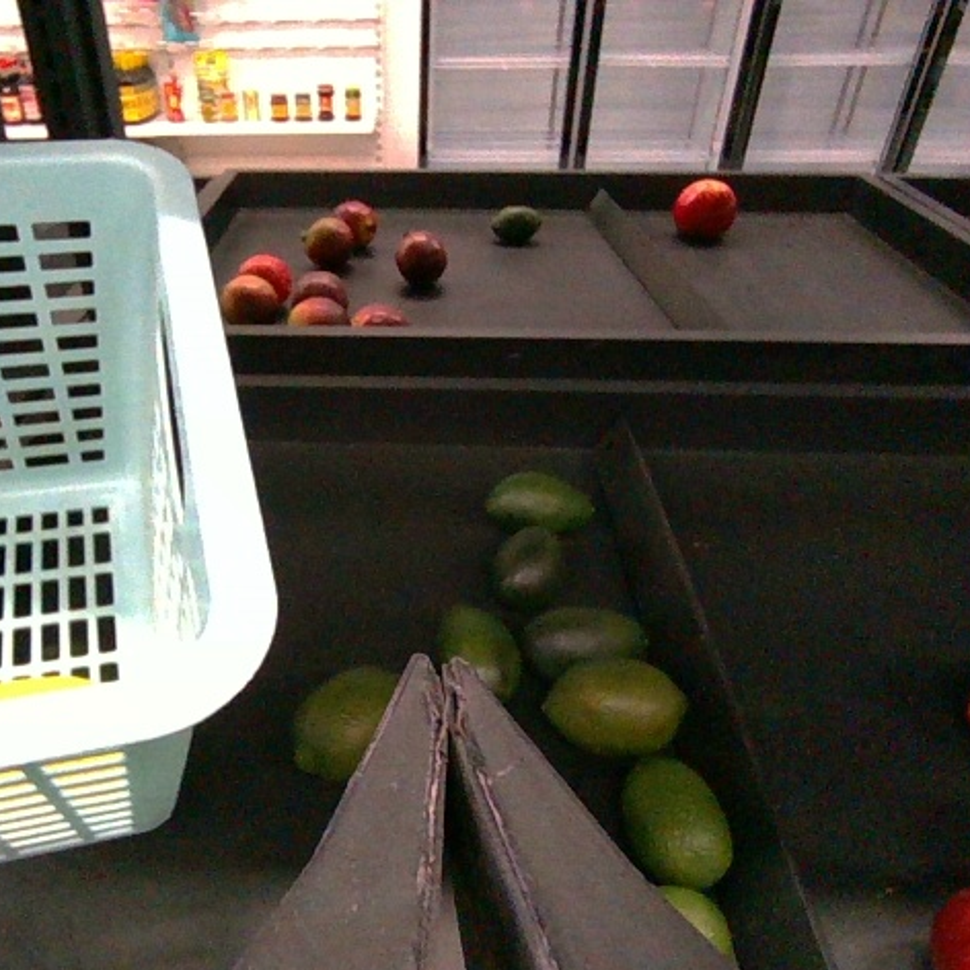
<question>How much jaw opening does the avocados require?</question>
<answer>83 millimeters.</answer>
